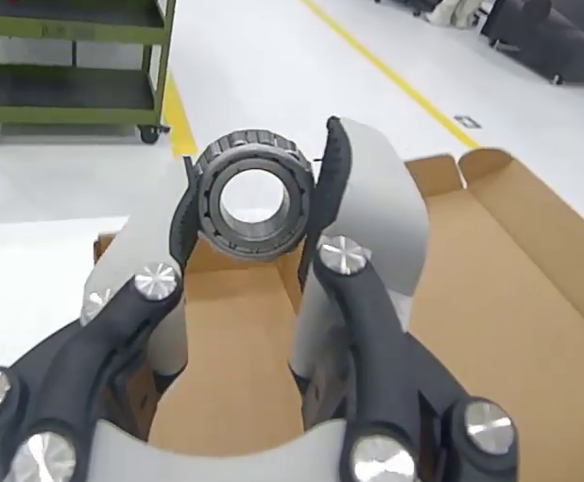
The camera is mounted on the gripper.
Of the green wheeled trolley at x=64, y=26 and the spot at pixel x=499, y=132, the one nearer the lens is the green wheeled trolley at x=64, y=26.
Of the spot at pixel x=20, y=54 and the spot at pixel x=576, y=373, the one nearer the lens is the spot at pixel x=576, y=373.
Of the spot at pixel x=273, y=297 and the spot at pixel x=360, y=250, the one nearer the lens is the spot at pixel x=360, y=250.
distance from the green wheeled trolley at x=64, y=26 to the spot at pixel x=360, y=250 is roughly 150.0 centimeters
